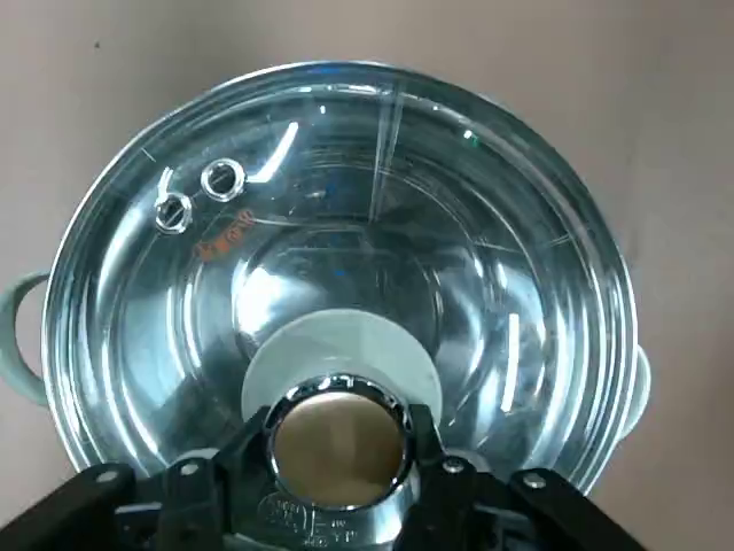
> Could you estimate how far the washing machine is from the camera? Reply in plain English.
I'd need a view that shows the washing machine, and this one doesn't.
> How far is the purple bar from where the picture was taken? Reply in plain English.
This photo doesn't show any purple bar.
> Distance of the metal knob from camera < 9.1 inches? Reply YES or NO.
YES
> How far is pixel column 603, row 179 located from pixel column 310, row 484? Reply in plain English.
I'd say 11.5 inches.
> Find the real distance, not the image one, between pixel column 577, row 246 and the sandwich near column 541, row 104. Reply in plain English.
The camera can't see the sandwich from here.
